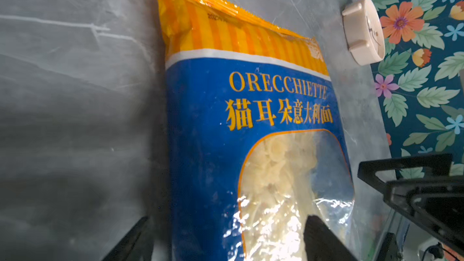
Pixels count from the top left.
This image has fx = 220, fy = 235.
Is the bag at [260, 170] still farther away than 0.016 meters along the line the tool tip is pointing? yes
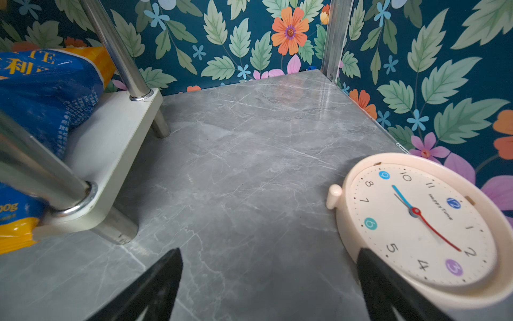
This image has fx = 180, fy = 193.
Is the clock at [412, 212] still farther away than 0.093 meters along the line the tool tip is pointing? no
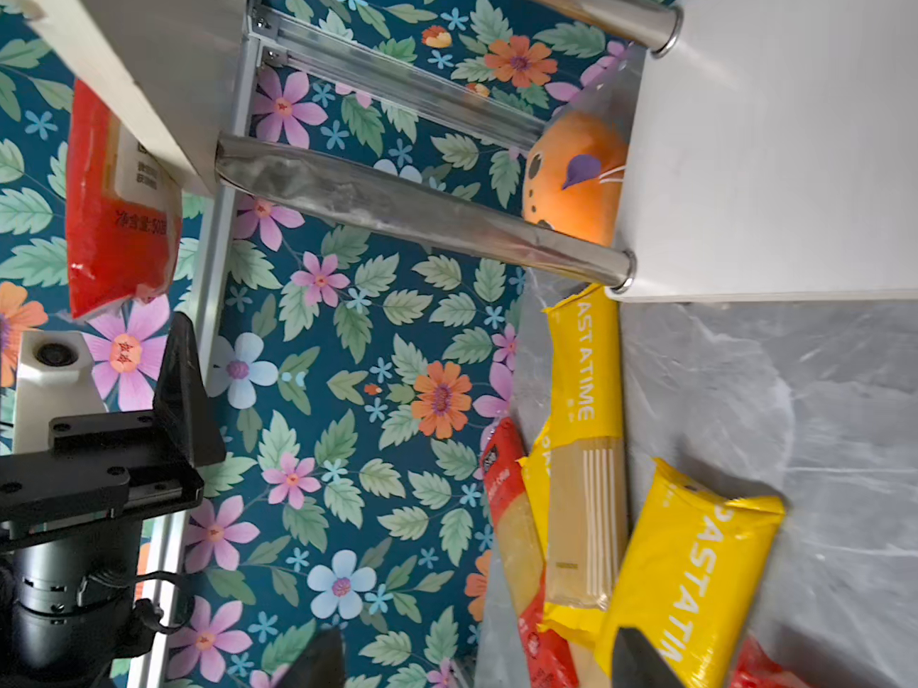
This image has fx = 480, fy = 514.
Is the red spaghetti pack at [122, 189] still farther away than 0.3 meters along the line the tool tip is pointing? no
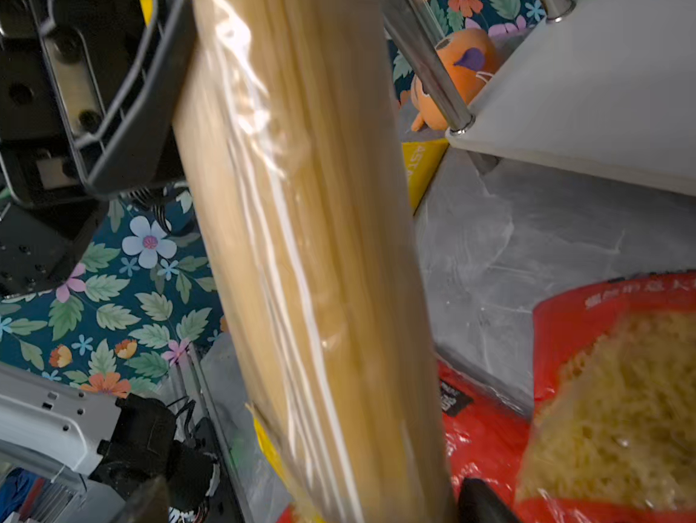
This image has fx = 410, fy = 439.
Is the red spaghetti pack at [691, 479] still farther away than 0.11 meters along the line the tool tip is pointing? no
